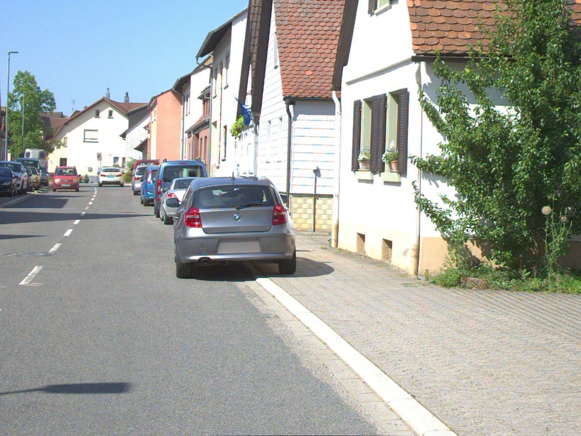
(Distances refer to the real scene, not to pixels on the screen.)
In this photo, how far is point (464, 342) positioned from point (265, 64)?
98.5 feet

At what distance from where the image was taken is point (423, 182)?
1695 cm

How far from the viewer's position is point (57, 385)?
867 cm

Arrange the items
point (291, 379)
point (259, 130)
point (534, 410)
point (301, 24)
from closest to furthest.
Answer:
1. point (534, 410)
2. point (291, 379)
3. point (301, 24)
4. point (259, 130)

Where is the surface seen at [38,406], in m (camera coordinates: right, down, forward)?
(-1.58, 1.17, 7.84)

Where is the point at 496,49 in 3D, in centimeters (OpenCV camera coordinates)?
(285, -231, 1718)

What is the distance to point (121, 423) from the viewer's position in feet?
23.8

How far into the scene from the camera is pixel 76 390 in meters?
8.43

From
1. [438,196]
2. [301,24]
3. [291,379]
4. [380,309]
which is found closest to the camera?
[291,379]

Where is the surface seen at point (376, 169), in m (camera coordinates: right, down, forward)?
(1.49, -0.84, 21.66)

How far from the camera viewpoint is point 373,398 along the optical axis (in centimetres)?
806

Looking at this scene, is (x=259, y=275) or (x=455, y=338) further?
(x=259, y=275)

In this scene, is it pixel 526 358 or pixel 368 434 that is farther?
pixel 526 358

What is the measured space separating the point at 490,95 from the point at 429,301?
3945 millimetres

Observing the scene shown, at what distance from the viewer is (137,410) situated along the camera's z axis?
777cm

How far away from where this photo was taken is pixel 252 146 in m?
44.9

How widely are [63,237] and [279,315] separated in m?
14.3

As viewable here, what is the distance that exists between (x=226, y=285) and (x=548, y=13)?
5.54m

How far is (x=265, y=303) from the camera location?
14014 mm

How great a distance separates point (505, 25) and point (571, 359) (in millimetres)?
8730

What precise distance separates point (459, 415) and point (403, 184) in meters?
12.4

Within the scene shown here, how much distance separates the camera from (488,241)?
1742 cm

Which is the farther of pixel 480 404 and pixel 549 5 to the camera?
pixel 549 5
